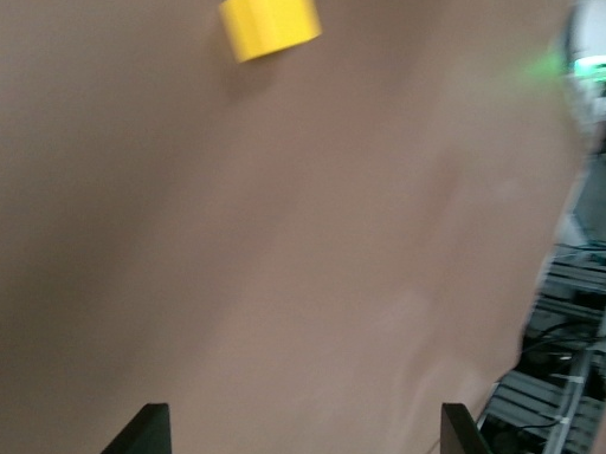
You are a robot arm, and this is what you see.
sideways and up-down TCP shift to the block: left: 4 centimeters / up: 22 centimeters
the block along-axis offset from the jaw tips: 21 centimeters
